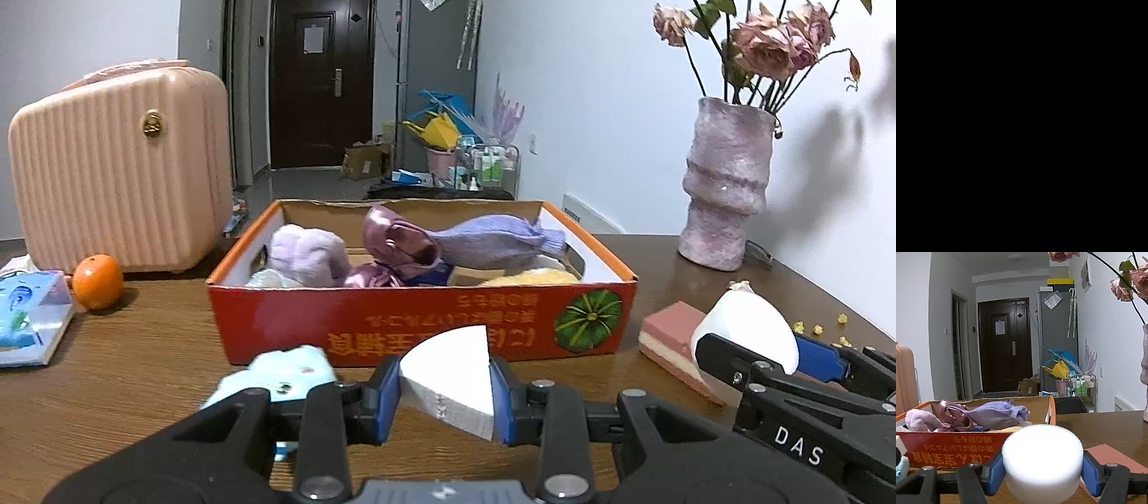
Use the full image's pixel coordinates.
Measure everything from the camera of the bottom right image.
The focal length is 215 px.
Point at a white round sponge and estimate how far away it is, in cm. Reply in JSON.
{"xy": [1043, 464], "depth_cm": 11.8}
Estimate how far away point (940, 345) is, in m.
2.784
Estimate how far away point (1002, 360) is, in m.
4.662
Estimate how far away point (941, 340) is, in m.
2.790
